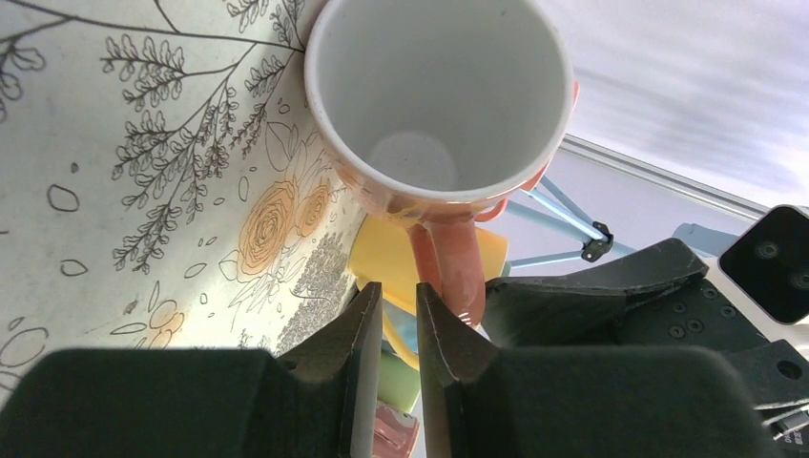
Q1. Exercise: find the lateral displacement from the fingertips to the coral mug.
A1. 15 millimetres to the right.

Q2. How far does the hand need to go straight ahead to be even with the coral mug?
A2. About 70 millimetres.

